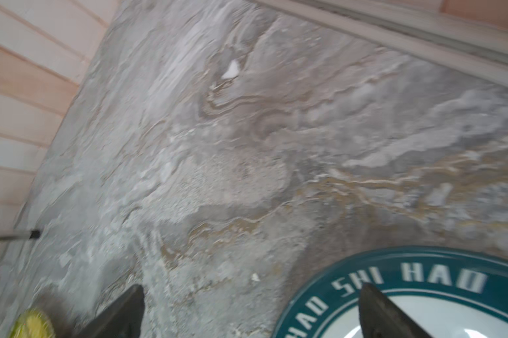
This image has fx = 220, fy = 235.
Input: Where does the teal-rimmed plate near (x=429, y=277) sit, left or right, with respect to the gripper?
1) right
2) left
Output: 1
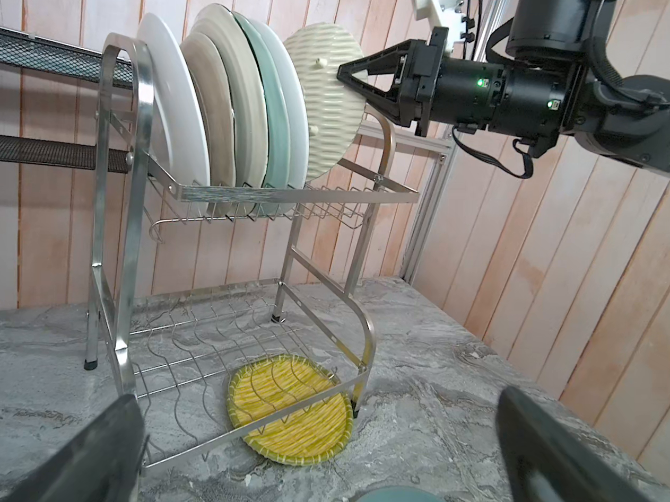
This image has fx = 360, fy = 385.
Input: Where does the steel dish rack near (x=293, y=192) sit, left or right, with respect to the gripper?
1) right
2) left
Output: 2
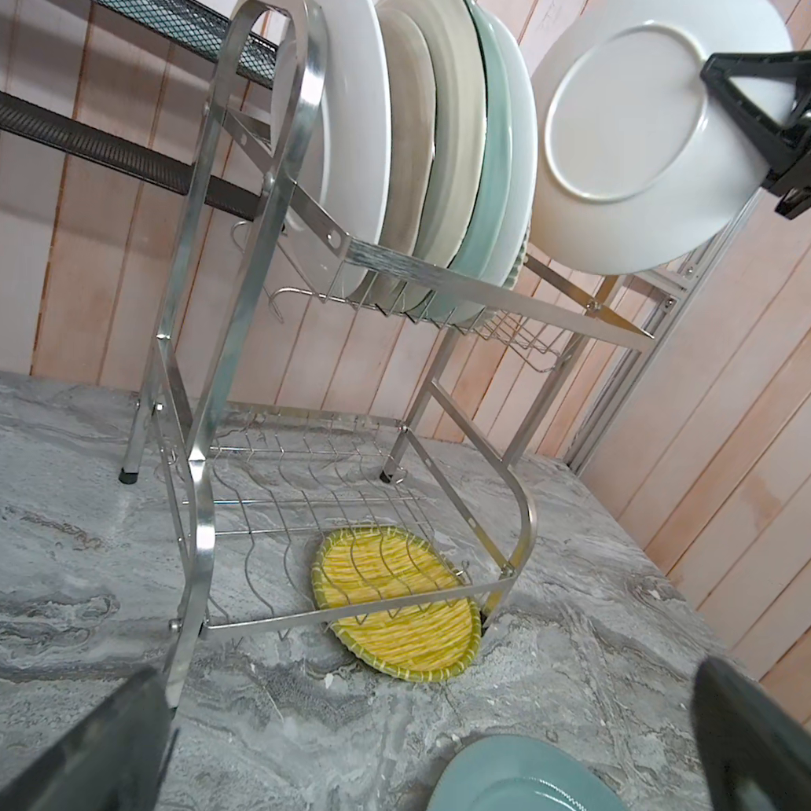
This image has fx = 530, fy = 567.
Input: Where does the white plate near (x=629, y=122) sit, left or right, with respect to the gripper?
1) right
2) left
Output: 1
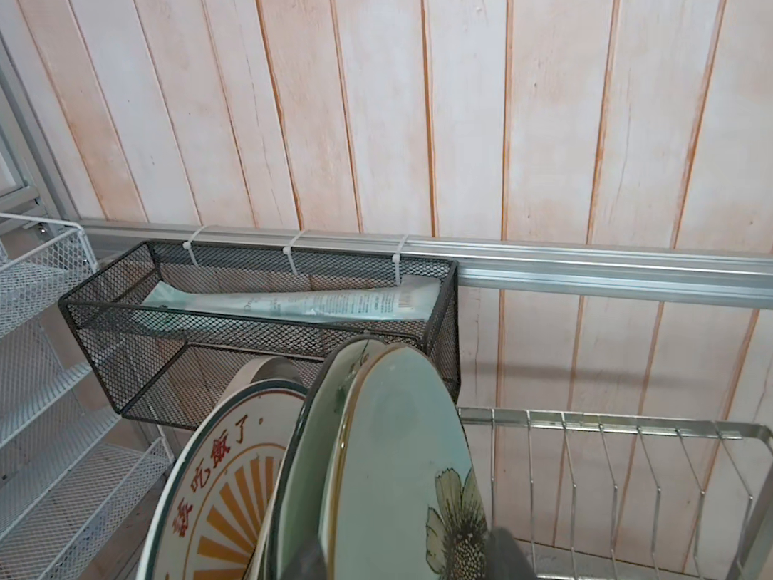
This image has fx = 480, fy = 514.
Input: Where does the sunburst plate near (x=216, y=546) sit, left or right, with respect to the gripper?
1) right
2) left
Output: 2
